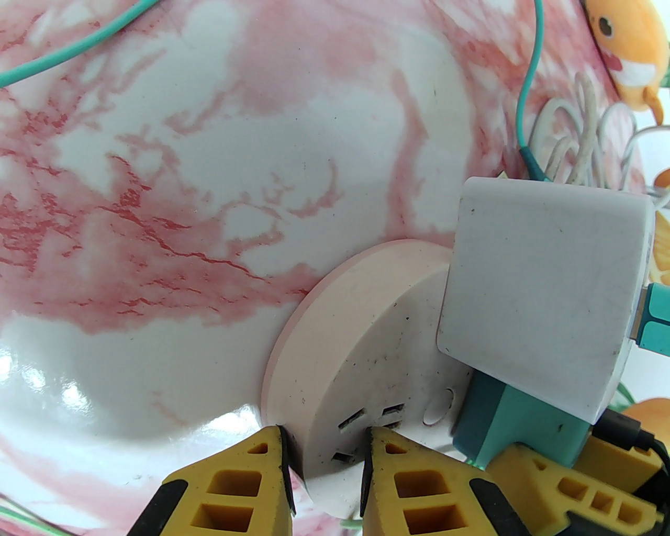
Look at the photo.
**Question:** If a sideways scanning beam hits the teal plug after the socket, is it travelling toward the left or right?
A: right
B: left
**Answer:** A

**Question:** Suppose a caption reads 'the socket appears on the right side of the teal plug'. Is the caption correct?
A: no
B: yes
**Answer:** A

